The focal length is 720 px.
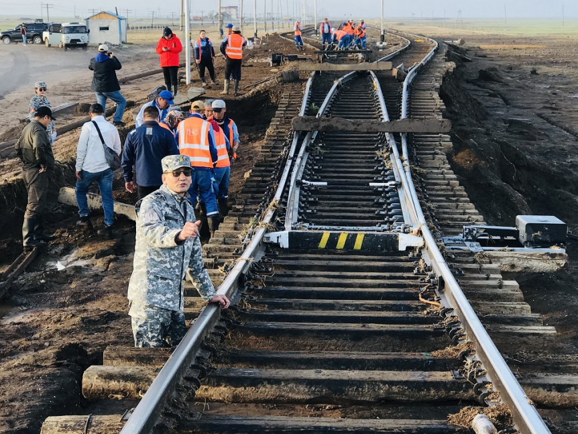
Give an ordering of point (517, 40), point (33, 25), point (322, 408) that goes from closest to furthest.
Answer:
point (322, 408), point (33, 25), point (517, 40)

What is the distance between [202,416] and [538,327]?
2.82 meters

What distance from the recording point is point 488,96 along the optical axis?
2955cm

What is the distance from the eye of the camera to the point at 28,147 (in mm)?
9758

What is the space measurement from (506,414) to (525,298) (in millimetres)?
5186

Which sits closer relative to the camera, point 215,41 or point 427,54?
point 427,54

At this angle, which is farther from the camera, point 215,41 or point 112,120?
point 215,41

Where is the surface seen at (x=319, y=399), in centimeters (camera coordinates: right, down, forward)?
(19, 112, 448)

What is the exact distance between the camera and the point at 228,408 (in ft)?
14.4

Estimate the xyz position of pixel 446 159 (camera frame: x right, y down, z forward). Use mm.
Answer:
(2423, -891, 11183)

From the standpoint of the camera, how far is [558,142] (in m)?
20.7

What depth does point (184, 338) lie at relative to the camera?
15.1 feet

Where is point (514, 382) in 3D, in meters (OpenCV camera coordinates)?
(1.26, 0.92, 4.09)

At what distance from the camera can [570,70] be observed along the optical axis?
1652 inches

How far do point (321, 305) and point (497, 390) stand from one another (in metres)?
2.02

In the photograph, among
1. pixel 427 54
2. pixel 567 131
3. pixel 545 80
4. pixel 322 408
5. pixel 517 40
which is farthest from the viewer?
pixel 517 40

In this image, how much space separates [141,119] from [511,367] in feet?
19.0

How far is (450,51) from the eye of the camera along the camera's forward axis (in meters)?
36.6

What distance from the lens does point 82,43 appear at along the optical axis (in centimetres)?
4990

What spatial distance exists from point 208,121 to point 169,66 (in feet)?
27.4

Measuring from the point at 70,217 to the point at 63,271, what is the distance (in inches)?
87.8

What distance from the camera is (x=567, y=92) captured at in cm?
3228

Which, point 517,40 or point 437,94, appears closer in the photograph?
point 437,94
